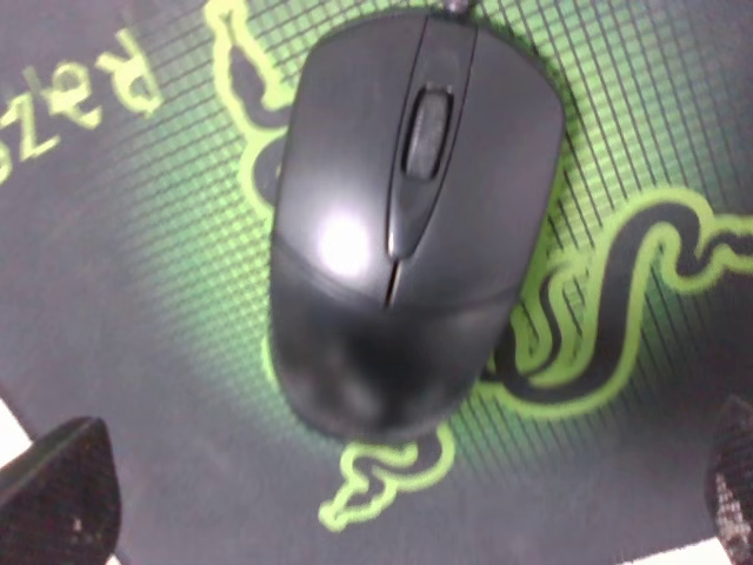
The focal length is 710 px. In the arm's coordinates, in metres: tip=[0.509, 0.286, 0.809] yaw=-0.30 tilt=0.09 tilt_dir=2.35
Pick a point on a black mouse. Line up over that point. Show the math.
Black mouse: pixel (406, 212)
Going straight down, the gripper lands at: (410, 366)
Offset right in the image: about 0.000 m
Offset up in the image: about 0.034 m
Image right, in the arm's axes = (cos(yaw), sin(yaw)) = (cos(-0.30), sin(-0.30)) = (0.955, -0.296)
Image up, in the arm's axes = (-sin(yaw), cos(yaw)) = (0.296, 0.955)
Move = offset right * image right + offset up * image up = 0.000 * (0.955, -0.296) + 0.034 * (0.296, 0.955) = (0.010, 0.032) m
Goal = tip + move = (0.509, 0.286) + (0.010, 0.032) = (0.519, 0.318) m
Length of the move = sqrt(0.010^2 + 0.032^2) = 0.034 m
Lined up to begin with (within 0.02 m)? 0.034 >= 0.02, so no
